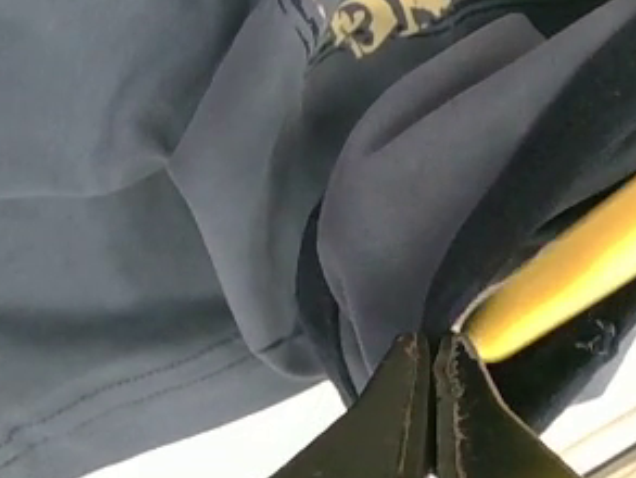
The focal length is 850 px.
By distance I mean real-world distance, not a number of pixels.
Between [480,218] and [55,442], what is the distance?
0.430 feet

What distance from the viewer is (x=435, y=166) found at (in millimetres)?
151

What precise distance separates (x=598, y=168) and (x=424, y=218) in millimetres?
32

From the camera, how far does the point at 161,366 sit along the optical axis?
0.734ft

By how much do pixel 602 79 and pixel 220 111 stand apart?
71 millimetres

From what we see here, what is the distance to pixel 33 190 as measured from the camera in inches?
7.35

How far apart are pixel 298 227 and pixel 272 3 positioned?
1.93 inches

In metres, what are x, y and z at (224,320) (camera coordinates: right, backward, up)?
(-0.024, -0.227, -0.021)

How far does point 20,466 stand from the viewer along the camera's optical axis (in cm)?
21.9

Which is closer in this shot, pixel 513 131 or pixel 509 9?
pixel 513 131

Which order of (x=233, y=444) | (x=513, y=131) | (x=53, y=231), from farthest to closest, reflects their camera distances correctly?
(x=233, y=444) → (x=53, y=231) → (x=513, y=131)

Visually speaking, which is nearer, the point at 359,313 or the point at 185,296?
the point at 359,313

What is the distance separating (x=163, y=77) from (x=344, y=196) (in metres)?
0.05

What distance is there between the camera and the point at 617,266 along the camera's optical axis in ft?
0.41

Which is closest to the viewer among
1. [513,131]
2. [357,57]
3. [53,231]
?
[513,131]

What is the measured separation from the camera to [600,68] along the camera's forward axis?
14.7 cm

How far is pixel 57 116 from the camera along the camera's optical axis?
0.591ft

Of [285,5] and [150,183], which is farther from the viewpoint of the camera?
[150,183]

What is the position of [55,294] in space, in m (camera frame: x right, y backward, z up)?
(-0.062, -0.213, -0.013)

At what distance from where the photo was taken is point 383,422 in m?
0.10

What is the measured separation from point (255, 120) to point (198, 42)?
24 mm

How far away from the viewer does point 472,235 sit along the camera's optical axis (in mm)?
143

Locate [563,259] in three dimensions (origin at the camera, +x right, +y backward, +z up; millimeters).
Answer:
(38, -128, -3)
